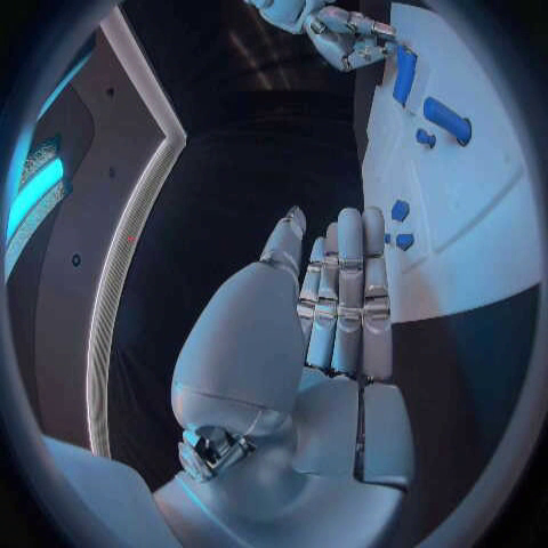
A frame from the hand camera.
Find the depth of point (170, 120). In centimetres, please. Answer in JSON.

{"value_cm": 125.6}

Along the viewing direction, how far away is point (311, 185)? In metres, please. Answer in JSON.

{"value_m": 0.793}

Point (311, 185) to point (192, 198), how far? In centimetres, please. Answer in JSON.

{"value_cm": 93.1}

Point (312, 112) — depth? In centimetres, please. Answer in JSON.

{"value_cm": 95.4}

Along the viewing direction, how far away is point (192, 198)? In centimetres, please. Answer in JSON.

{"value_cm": 110.3}

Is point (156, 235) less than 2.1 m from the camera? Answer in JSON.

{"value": true}

